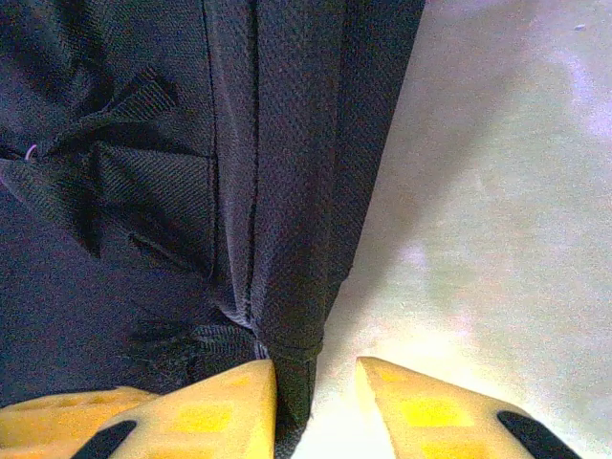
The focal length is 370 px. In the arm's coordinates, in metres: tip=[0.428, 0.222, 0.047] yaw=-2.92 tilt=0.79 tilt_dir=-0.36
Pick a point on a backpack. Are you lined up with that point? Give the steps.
Backpack: pixel (192, 145)
Going straight down, the gripper lands at: (315, 375)
Gap right in the picture ≈ -0.058 m
Gap up in the picture ≈ 0.066 m
Picture right, in the arm's axes = (cos(yaw), sin(yaw)) = (cos(-2.92), sin(-2.92)) = (-0.976, -0.220)
Picture up, in the arm's axes = (-sin(yaw), cos(yaw)) = (0.220, -0.976)
Move = gap right · picture right + gap up · picture up = -0.058 · (-0.976, -0.220) + 0.066 · (0.220, -0.976) = (0.071, -0.052) m
New position = tip + move = (0.428, 0.222) + (0.071, -0.052) = (0.499, 0.170) m
Distance to move = √(0.071² + (-0.052)²) = 0.088 m
Lined up (within 0.02 m)? 0.088 ≥ 0.02, so no
